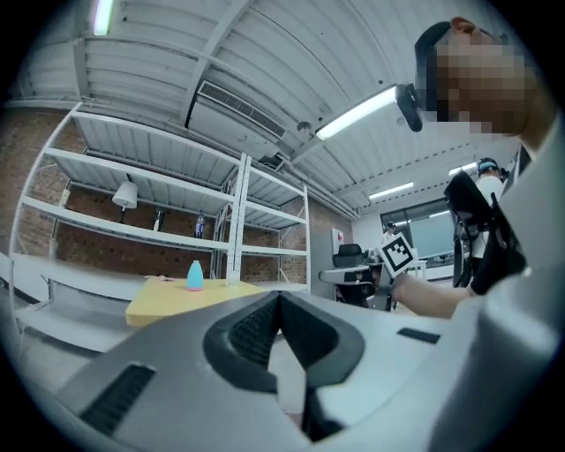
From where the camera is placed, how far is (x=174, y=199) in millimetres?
1130

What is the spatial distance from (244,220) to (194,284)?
1.271 metres

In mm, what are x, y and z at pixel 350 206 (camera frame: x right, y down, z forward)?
(2484, -739, 4513)

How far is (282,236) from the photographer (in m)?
2.190

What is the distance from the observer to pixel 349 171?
2786 mm

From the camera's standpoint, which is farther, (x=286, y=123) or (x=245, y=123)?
(x=286, y=123)

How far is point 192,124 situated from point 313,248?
287.6 centimetres

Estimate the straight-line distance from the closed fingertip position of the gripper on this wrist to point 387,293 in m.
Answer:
0.219

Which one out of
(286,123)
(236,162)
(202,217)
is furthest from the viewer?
(286,123)

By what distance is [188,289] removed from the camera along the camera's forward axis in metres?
0.520

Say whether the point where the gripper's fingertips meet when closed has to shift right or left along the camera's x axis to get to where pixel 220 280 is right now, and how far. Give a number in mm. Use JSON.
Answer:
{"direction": "left", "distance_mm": 454}

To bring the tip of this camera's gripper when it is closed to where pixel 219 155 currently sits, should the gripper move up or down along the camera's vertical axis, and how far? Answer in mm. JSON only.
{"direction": "up", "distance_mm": 723}

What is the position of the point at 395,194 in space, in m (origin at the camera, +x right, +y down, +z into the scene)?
(3.795, -1.058, 3.574)

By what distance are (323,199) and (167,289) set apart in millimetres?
3521

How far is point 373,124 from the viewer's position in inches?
61.11

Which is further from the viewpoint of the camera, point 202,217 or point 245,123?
point 245,123

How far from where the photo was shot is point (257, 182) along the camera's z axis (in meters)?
1.586

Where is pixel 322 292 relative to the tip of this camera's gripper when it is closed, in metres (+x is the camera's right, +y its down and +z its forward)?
(0.740, 1.166, 2.128)

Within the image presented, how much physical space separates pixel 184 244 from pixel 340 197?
3.715 metres

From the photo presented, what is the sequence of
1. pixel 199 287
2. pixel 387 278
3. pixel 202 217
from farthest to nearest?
pixel 202 217 > pixel 199 287 > pixel 387 278

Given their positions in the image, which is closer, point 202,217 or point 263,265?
point 202,217

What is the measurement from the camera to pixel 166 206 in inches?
46.41

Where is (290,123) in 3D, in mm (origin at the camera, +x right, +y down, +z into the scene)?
(138, -1588, 1740)

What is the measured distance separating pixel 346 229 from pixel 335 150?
297.6cm

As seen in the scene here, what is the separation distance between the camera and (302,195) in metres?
1.863

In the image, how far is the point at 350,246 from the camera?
5.932 feet

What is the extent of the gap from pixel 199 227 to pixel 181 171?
0.903 metres
